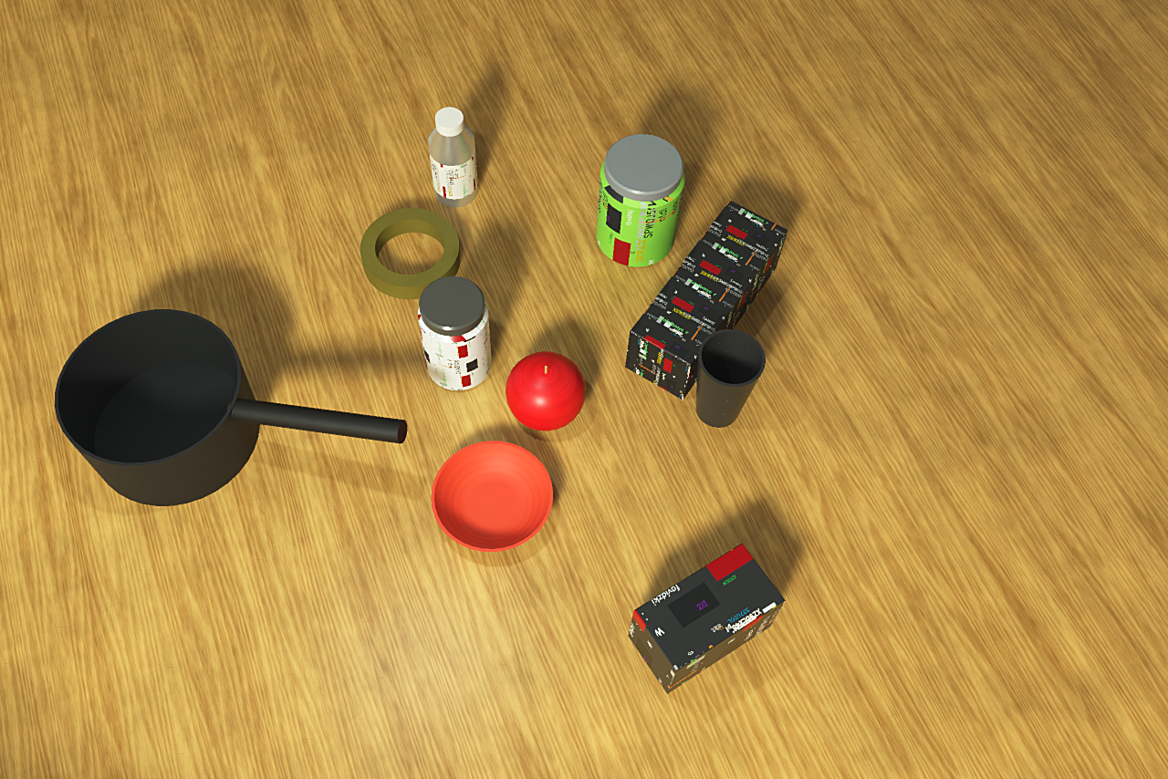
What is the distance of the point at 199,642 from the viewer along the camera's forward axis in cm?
102.3

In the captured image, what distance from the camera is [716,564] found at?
1.00 m

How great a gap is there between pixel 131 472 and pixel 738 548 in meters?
0.56

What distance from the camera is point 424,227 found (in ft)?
4.12

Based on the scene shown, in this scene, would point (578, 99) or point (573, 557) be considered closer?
point (573, 557)

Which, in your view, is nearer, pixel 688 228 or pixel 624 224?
pixel 624 224

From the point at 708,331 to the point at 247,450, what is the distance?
0.47 m

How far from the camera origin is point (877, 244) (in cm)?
128.1

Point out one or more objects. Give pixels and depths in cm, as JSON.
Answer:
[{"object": "bottle", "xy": [453, 160], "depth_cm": 121.6}, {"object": "cup", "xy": [730, 367], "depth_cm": 113.7}]

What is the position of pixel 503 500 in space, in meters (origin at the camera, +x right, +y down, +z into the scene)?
(-0.080, 0.109, 1.101)

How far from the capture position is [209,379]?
45.53 inches

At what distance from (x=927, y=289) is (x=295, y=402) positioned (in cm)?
70.1

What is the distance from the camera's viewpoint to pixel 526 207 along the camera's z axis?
128.9 centimetres

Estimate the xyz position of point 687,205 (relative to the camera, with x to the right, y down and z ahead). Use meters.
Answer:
(0.120, -0.214, 1.299)

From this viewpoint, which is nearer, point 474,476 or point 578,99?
point 474,476

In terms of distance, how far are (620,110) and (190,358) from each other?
0.59m

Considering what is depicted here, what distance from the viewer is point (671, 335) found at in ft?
3.69

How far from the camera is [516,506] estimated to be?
109.8cm
